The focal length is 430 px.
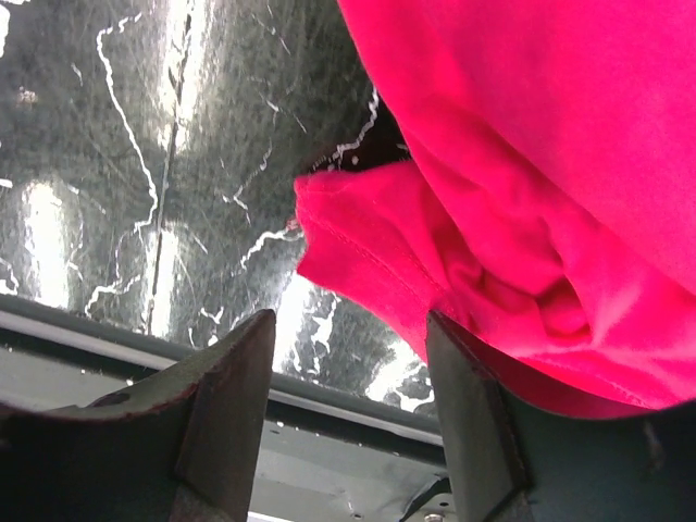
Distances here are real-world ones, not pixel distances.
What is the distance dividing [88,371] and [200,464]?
19.0 centimetres

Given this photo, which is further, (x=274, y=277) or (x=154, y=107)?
(x=274, y=277)

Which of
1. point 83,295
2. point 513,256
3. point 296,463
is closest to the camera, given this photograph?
point 513,256

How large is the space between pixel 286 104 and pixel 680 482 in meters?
0.131

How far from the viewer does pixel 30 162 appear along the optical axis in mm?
154

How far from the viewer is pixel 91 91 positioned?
13.7cm

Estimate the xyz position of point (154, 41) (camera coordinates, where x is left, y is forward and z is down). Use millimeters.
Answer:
(60, 127, -67)

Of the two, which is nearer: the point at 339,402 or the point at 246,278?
the point at 246,278

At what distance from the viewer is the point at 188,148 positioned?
0.147m

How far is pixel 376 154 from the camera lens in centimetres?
14.4

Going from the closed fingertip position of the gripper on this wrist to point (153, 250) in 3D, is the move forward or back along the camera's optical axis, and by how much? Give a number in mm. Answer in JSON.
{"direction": "forward", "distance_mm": 26}

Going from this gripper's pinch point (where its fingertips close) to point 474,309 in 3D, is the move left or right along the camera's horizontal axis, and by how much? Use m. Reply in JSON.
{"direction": "right", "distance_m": 0.042}

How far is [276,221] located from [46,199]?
0.091m

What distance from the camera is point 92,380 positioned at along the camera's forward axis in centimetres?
23.1

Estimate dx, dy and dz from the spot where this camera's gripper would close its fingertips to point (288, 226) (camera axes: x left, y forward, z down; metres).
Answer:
(0.023, 0.015, -0.034)

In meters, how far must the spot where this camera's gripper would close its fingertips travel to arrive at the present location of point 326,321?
0.045

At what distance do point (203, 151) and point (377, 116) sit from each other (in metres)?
0.061

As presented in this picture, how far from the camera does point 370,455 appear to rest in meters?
0.258

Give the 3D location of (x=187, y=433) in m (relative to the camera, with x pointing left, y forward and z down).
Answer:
(0.028, 0.072, 0.029)

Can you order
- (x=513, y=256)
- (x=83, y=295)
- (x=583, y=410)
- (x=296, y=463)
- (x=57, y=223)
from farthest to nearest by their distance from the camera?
(x=296, y=463), (x=83, y=295), (x=57, y=223), (x=513, y=256), (x=583, y=410)

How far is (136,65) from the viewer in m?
0.132

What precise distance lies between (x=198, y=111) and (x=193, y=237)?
0.170 ft

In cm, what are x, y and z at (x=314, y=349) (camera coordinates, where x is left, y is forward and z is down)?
(1.8, 20.5, 4.0)

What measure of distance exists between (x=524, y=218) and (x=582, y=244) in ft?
0.058

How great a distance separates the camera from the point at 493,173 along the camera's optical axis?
113mm

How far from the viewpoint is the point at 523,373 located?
0.089 m

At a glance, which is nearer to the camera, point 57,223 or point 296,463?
point 57,223
